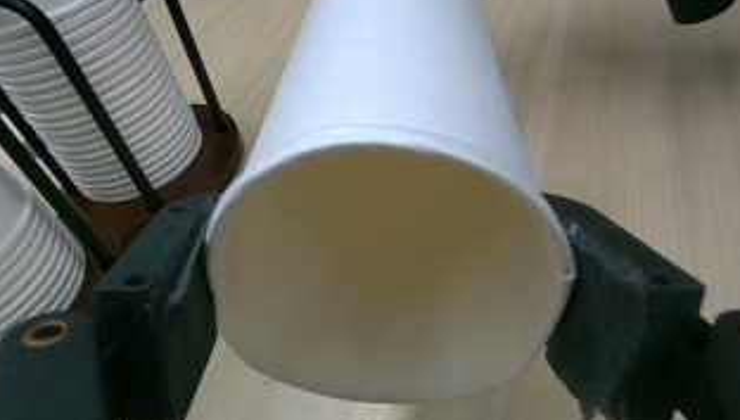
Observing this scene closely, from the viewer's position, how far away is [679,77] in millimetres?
277

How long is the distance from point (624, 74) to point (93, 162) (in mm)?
279

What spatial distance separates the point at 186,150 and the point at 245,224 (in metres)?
0.22

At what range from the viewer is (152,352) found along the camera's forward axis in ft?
0.21

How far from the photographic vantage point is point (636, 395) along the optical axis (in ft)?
0.22

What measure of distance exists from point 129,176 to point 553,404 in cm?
21.0

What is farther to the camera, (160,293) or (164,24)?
(164,24)

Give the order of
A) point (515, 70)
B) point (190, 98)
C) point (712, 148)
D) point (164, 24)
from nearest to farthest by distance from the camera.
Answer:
point (712, 148)
point (515, 70)
point (190, 98)
point (164, 24)

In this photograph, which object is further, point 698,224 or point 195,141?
point 195,141

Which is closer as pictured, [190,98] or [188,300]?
[188,300]

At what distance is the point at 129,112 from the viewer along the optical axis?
0.759 ft

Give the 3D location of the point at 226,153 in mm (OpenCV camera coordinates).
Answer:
(-79, -31, 275)

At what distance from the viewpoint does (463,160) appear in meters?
0.06

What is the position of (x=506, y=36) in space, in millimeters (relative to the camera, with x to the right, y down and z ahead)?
(87, -111, 333)

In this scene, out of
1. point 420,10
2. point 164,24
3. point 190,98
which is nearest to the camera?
point 420,10

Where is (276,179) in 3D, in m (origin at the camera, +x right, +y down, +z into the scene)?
(-0.012, -0.004, 0.065)

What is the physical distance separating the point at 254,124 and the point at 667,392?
0.28m

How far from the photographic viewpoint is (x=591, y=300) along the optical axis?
0.07 metres

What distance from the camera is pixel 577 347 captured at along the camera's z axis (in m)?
0.07

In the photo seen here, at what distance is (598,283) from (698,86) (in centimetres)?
25.3

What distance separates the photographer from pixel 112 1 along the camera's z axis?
8.25 inches

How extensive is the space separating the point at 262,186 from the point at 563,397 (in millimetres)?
145

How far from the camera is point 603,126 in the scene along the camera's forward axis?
25.9 cm
